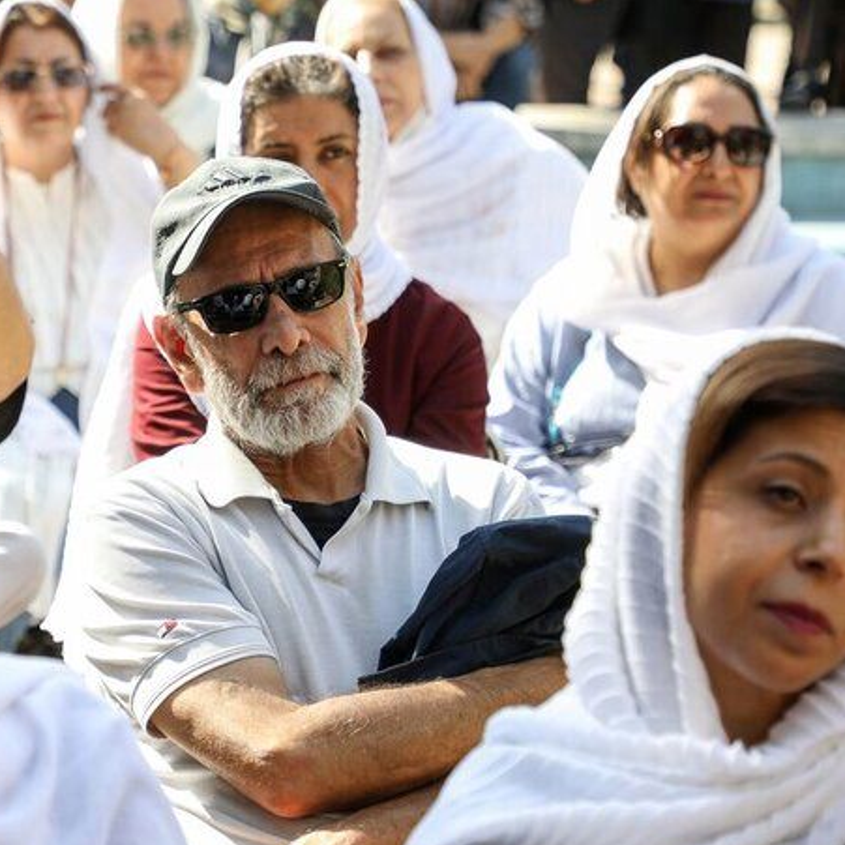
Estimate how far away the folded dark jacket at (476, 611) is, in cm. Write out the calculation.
Edge pixels: (360, 683), (592, 521)
True span: about 36.5 cm
Apparent span = sqrt((592 - 360)^2 + (683 - 521)^2) = 283 px
Focal length: about 2480 px
Distance = focal length * true span / apparent span = 2480 * 36.5 / 283 = 319.9 cm
